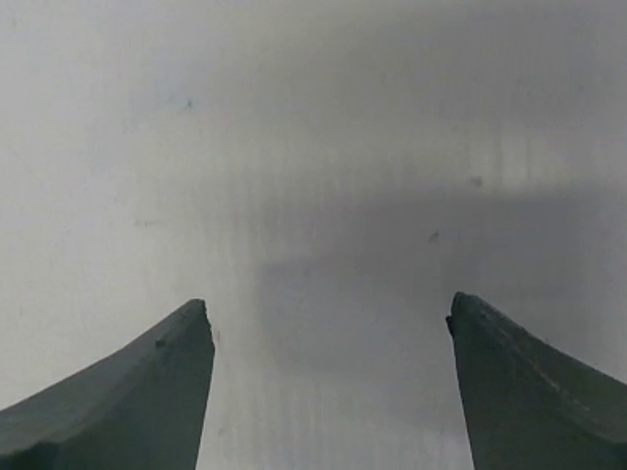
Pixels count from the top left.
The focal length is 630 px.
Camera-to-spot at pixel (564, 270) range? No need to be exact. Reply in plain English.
I'd estimate 145 millimeters.

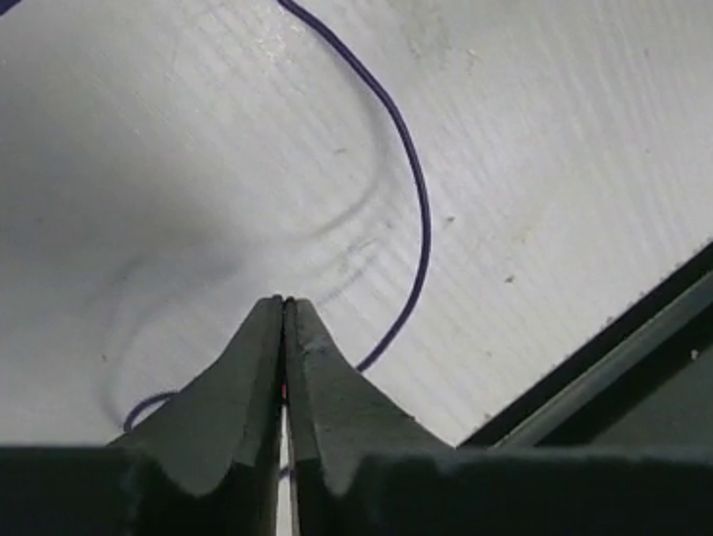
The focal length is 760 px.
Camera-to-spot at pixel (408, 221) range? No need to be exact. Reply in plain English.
I'd estimate 176 millimeters.

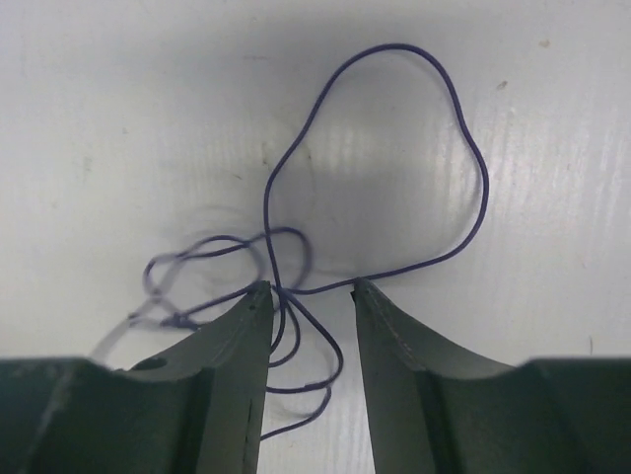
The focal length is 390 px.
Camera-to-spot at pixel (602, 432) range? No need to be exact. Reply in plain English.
I'd estimate 30 millimeters.

